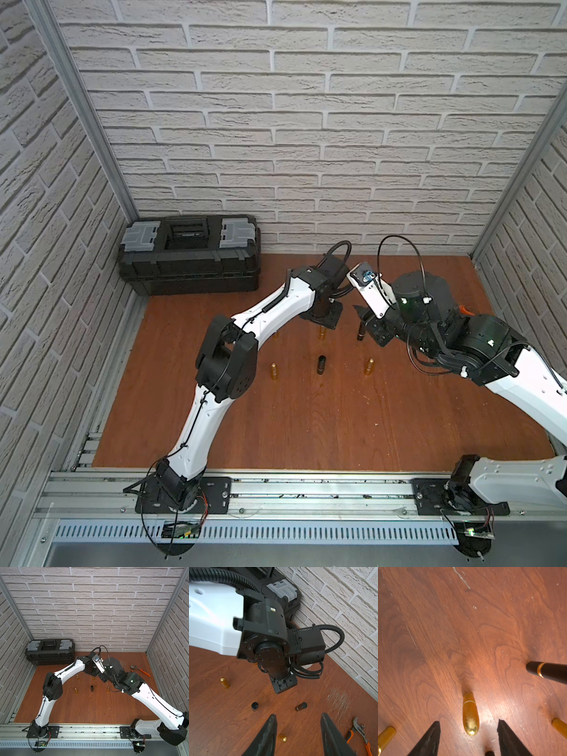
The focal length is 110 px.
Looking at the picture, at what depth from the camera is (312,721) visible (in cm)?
42.6

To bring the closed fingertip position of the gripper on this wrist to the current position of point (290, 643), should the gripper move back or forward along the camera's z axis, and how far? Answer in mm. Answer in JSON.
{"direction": "forward", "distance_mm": 79}

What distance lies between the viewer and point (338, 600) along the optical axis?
44.6cm

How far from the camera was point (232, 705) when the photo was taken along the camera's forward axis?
15.86 inches

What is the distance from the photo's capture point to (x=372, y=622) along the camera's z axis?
15.45 inches

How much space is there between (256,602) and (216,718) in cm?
37.9

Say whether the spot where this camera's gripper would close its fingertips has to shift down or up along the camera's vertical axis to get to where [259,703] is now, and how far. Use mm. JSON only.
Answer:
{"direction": "down", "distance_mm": 96}

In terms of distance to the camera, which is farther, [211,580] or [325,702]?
[325,702]

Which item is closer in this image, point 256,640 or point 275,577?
point 256,640

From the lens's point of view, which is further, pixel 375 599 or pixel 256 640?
pixel 375 599

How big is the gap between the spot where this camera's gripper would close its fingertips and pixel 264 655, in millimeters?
85

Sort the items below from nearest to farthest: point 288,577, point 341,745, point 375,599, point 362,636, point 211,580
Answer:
point 341,745 → point 211,580 → point 375,599 → point 362,636 → point 288,577

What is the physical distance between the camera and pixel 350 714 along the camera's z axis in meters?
0.468

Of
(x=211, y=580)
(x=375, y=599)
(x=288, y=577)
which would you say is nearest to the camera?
(x=211, y=580)

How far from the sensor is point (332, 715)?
1.478 ft

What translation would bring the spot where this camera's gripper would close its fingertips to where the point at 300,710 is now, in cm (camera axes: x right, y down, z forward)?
(5.5, 14.0, 34.1)

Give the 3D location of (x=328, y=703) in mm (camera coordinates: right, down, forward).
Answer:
(211, 183, 470)

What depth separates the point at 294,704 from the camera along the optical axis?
0.442 meters

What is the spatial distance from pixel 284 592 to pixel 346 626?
1.074 ft

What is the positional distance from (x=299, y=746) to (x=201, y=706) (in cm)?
34.9

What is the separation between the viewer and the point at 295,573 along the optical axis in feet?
1.759

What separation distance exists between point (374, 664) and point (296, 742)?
49.8 centimetres

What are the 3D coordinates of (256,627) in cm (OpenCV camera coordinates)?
(-2.8, -3.4, 12.0)

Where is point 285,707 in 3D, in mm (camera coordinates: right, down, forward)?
(12, 170, 431)

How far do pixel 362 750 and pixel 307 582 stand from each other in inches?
30.31

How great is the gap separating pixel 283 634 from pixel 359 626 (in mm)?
477

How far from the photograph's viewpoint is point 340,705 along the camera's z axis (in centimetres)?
47.7
